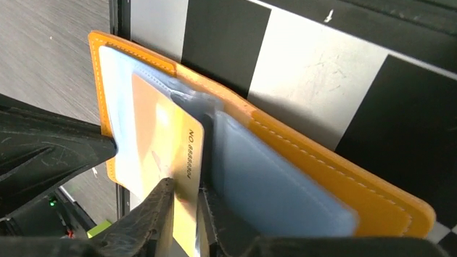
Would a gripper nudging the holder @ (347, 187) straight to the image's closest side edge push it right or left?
Right.
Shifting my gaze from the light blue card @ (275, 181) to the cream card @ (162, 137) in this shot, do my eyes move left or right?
Left.
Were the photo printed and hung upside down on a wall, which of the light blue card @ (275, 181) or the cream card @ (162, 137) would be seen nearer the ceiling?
The light blue card.
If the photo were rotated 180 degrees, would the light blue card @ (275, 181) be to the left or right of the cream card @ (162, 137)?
Left.
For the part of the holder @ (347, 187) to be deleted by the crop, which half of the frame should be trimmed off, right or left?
Right.
